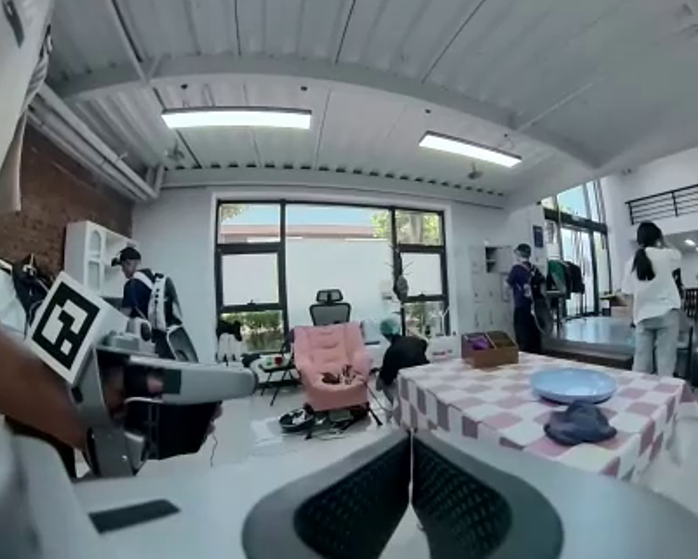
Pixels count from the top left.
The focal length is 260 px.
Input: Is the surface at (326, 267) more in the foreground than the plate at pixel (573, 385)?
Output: no
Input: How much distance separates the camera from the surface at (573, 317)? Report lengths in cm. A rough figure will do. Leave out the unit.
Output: 456
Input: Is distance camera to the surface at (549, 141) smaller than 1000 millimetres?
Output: no
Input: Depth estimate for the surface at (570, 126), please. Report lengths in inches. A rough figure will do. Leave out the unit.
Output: 80
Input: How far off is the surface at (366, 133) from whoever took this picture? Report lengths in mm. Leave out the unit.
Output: 2776
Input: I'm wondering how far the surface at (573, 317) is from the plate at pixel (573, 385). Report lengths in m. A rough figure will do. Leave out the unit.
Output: 6.04
